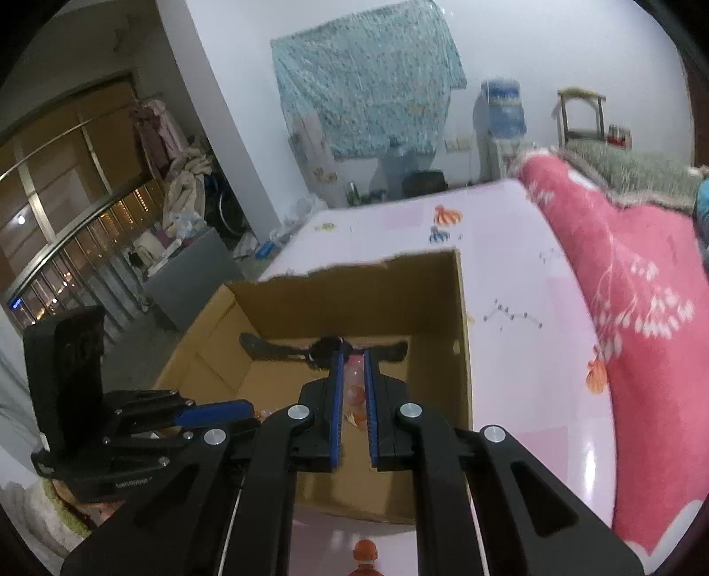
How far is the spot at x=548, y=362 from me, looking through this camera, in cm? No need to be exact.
22 cm.
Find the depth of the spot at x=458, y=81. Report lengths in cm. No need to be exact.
127 cm.
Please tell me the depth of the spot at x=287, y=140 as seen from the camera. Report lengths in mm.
1800 mm.
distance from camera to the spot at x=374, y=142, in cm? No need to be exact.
176 cm.
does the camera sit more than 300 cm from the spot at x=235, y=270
No.
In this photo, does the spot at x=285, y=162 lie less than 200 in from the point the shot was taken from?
Yes.
